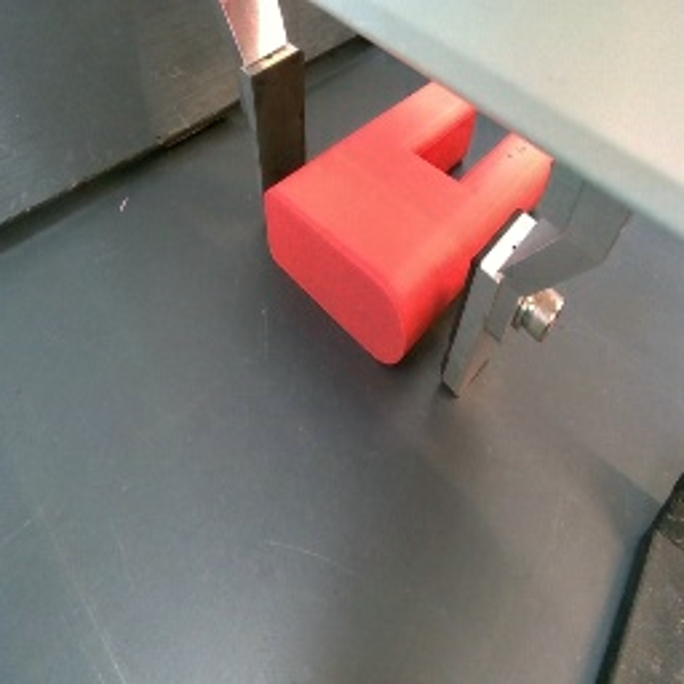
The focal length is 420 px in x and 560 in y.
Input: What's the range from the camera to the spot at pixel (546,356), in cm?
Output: About 13.7 centimetres.
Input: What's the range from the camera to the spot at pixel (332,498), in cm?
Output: About 11.1 centimetres.
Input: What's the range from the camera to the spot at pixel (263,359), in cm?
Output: About 13.4 centimetres.
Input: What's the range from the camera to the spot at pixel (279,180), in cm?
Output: About 17.3 centimetres.
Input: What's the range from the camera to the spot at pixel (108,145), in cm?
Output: About 17.3 centimetres.
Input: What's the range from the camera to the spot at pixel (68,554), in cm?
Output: About 10.2 centimetres.
